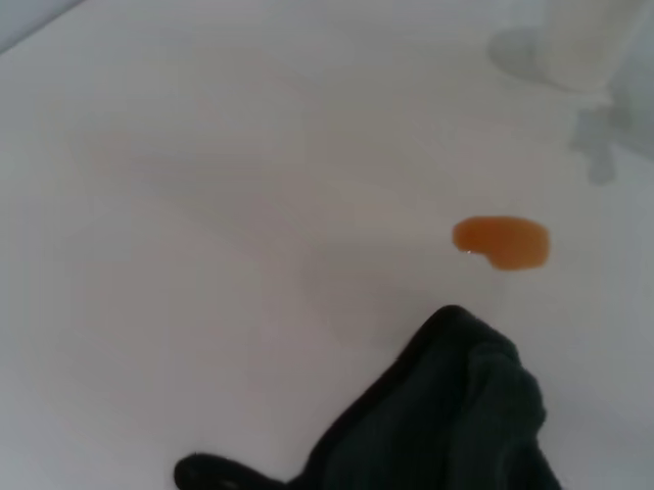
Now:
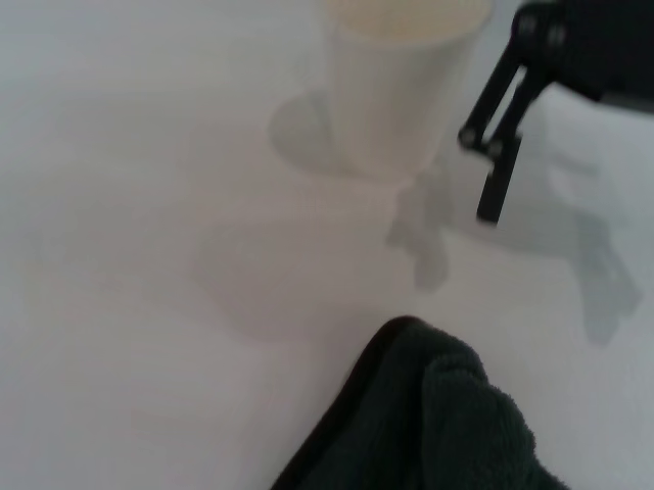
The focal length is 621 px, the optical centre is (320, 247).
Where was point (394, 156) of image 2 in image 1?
[583, 68]
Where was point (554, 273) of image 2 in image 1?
out of view
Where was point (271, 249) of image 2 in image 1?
[481, 114]
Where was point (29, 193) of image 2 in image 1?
[320, 55]
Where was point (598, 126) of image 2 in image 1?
out of view
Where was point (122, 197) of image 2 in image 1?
[380, 67]
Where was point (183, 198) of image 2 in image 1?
[422, 74]
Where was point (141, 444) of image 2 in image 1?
[390, 198]
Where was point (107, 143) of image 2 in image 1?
[371, 34]
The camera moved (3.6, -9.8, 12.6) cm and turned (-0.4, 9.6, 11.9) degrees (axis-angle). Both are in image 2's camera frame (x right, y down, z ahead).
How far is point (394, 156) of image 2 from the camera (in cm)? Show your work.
In image 1: (583, 68)
Lens distortion: small
Without the rotation = (583, 68) rotated by (0.4, -9.6, -11.9) degrees = (428, 35)
Shift in y = 35 - 156 = -121 px
Pixels from centre = 35 - 247 = -212 px
Depth = (focal length × move down - pixels from centre × move ahead) / shift = (621 × (-9.8) - (-212) × 12.6) / (-121) = (-6085.8 - (-2671.2)) / (-121) = -3414.6 / (-121) = 28.2 cm
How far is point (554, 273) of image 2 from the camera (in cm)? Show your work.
In image 1: out of view, so can't triangulate
Depth by eye ≈ 26.9 cm
